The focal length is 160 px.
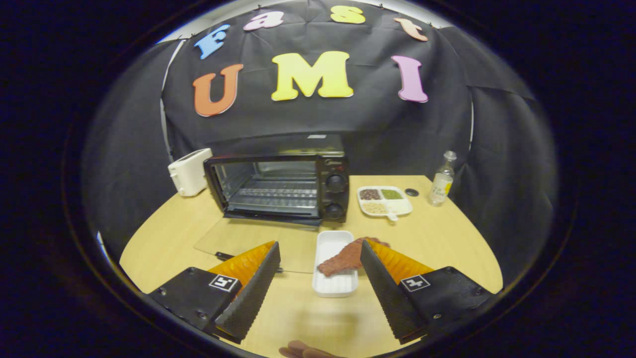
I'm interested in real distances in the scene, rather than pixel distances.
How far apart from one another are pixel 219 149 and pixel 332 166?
643 millimetres

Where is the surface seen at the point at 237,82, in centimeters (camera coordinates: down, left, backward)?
(-52.0, 38.9, -50.7)

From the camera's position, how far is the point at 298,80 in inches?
21.02

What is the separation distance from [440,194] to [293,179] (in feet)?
1.543

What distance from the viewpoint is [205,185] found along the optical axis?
54.0cm

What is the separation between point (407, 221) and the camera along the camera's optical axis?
14.27 inches

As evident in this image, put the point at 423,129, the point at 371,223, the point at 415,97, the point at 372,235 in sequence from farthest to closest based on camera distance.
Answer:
the point at 423,129
the point at 415,97
the point at 371,223
the point at 372,235

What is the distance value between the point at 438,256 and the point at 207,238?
0.555m

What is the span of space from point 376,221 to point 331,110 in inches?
19.83

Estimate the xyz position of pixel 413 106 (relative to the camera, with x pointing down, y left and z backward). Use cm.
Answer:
(-38.1, -40.2, -54.8)

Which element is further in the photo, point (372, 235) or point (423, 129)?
point (423, 129)

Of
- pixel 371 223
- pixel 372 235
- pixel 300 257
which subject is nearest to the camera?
pixel 300 257

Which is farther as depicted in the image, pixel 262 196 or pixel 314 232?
pixel 262 196

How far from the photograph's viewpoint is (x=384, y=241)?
31.0 centimetres

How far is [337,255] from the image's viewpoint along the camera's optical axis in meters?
0.249

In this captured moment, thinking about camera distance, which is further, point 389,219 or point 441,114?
point 441,114

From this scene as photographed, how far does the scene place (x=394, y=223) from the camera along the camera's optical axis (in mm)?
360

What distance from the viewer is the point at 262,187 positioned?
45.2 centimetres

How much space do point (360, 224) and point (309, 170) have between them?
269 mm

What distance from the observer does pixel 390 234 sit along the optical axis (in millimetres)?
327

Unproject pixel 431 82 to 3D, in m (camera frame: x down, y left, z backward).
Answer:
(-0.549, -0.523, -0.472)

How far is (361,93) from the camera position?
0.549 meters

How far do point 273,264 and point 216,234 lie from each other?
324 millimetres
